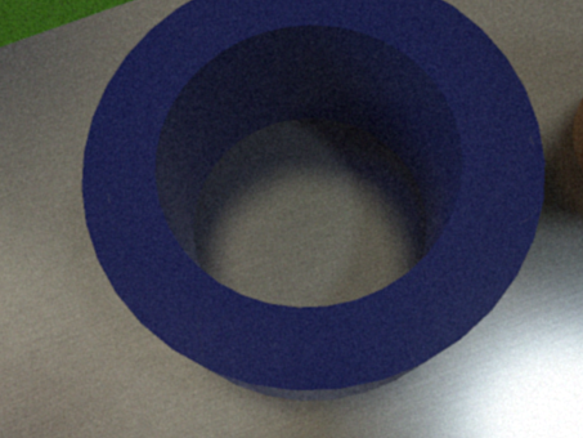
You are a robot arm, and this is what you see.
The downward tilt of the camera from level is 70°.
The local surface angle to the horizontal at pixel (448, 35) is 0°.
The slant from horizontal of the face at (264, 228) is 0°.
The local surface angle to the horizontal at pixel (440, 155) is 90°.
